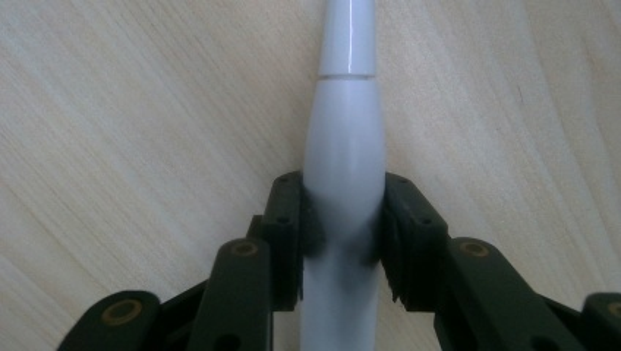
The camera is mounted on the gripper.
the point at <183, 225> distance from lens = 12 centimetres.
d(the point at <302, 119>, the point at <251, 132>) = 2 centimetres.
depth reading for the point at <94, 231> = 12 centimetres.
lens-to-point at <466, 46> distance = 10 centimetres.
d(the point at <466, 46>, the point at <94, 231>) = 15 centimetres.
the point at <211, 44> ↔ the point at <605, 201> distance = 15 centimetres.
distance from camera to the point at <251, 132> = 11 centimetres.
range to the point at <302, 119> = 11 centimetres.
